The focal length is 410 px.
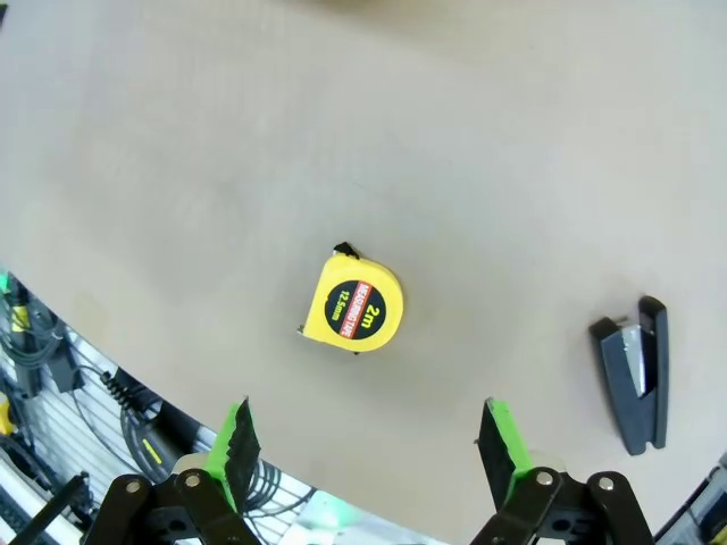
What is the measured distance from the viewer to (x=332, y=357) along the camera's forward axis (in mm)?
291

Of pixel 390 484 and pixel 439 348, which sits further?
pixel 390 484

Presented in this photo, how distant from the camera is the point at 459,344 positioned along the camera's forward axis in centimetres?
27.7

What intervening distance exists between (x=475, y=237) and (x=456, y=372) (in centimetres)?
9.5

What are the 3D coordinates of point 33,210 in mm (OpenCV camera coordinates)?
(-320, -69, 304)

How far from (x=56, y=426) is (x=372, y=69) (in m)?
0.731

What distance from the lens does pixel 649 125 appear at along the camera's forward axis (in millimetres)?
227

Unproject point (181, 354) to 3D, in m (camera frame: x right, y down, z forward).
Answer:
(-0.147, 0.059, 0.308)

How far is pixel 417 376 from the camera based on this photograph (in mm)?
285

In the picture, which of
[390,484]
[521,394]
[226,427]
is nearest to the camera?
[226,427]

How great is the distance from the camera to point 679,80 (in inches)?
8.43

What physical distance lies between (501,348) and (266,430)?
19.3 centimetres

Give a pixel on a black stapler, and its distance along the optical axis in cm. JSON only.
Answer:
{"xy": [636, 370], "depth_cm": 23.9}

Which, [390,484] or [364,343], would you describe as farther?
[390,484]

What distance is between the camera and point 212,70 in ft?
0.849

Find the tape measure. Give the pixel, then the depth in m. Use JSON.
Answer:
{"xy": [353, 308], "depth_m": 0.257}

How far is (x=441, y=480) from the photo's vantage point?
0.989 feet

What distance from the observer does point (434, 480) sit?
0.991 feet

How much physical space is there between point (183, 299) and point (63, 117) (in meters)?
0.211
